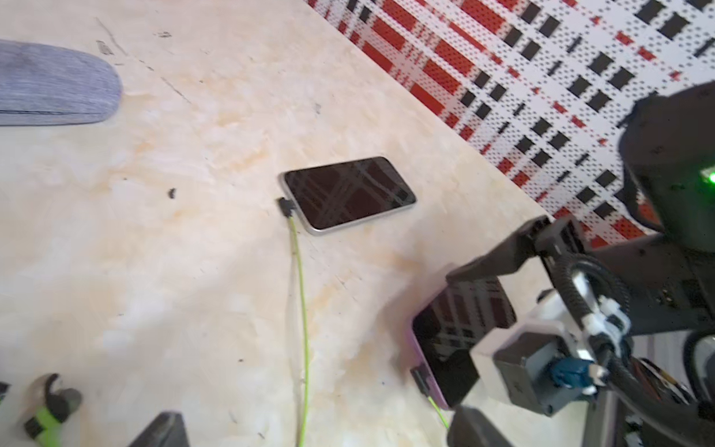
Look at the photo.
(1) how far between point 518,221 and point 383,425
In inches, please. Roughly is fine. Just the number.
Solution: 13
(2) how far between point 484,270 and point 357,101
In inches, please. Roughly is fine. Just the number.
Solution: 12
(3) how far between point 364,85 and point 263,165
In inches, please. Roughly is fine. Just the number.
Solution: 10
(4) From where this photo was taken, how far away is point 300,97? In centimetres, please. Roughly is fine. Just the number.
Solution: 47
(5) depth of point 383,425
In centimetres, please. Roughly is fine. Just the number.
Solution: 28
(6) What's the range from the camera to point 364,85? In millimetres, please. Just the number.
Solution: 564
